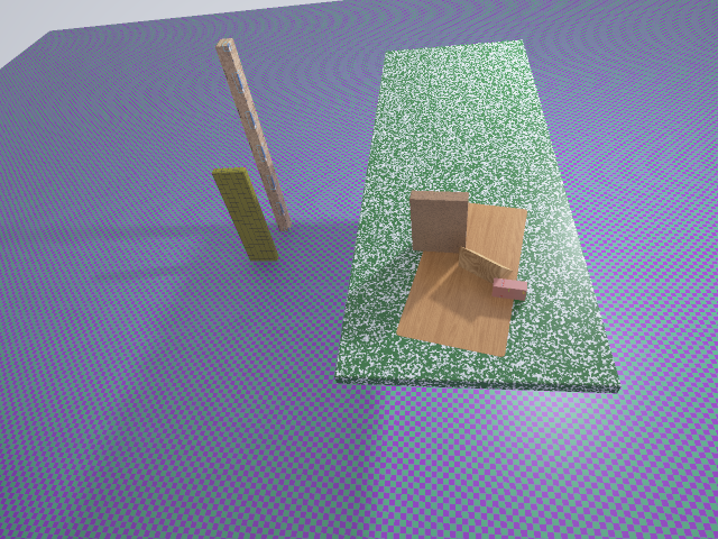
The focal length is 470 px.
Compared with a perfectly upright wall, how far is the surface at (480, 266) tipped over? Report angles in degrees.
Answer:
0
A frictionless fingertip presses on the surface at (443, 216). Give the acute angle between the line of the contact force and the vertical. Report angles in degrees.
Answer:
90
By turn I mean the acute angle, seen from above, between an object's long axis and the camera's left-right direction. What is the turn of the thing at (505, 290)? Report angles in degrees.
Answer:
16
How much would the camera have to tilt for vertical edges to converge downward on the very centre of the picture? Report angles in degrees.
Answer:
43
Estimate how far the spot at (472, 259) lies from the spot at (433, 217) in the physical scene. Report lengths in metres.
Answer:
0.12
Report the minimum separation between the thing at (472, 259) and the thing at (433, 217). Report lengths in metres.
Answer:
0.01
